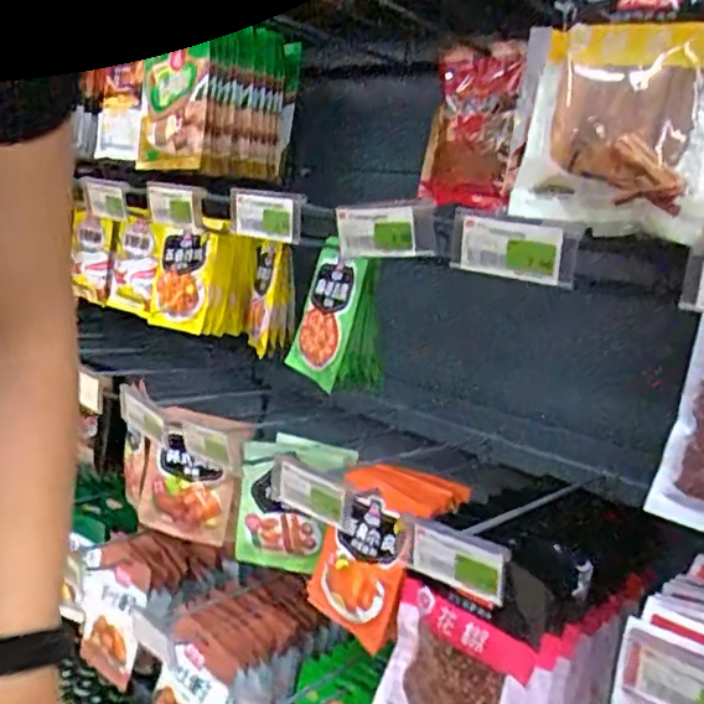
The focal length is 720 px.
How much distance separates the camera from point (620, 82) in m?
0.509

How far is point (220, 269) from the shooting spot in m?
0.941

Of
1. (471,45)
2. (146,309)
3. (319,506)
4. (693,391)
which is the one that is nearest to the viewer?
(693,391)

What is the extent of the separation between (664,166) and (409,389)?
0.528 meters

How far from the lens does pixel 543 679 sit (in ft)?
1.972

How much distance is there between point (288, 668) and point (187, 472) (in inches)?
11.19

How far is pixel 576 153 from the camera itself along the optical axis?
1.706ft

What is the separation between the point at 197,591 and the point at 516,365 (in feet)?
1.833

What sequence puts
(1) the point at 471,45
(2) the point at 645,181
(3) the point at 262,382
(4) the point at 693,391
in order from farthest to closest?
(3) the point at 262,382
(1) the point at 471,45
(4) the point at 693,391
(2) the point at 645,181

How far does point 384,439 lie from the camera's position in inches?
38.65

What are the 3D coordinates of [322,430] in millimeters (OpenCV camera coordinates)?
(-43, 115, 1051)

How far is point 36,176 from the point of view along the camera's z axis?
372mm

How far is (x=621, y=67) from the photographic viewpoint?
508 mm

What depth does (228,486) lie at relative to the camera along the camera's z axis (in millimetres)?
909

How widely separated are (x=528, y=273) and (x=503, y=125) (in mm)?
339

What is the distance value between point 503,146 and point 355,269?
21.9 cm

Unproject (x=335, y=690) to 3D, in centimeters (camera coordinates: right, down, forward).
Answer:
(-1.9, 38.5, 81.3)

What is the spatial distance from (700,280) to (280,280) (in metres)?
0.527

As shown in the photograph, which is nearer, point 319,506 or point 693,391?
point 693,391

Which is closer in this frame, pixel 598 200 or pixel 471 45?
pixel 598 200

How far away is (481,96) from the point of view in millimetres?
815

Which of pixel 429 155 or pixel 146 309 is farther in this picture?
pixel 146 309

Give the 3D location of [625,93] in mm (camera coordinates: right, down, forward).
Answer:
(193, -183, 506)
